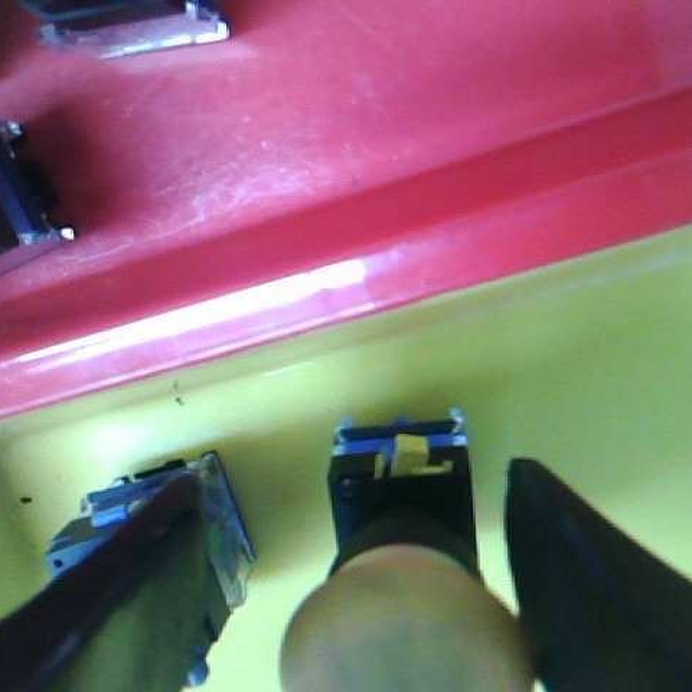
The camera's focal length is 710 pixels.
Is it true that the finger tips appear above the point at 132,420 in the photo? No
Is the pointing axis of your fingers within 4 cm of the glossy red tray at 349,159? No
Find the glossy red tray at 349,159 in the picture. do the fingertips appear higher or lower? Lower
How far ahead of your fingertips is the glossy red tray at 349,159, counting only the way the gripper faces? ~6.8 cm
